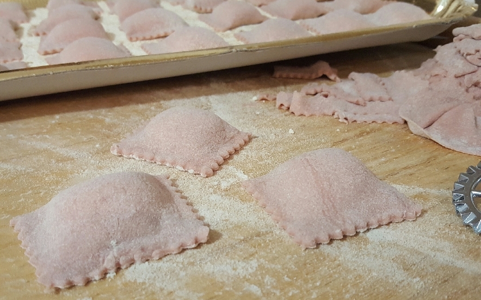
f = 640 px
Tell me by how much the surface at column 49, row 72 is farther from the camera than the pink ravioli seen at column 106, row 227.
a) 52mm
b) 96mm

a) 52mm

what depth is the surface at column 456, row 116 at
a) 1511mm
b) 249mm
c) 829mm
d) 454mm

b) 249mm

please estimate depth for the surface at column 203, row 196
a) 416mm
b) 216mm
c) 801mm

b) 216mm

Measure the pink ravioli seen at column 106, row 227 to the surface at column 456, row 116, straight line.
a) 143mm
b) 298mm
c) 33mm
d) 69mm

a) 143mm

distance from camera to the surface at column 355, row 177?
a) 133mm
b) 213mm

b) 213mm

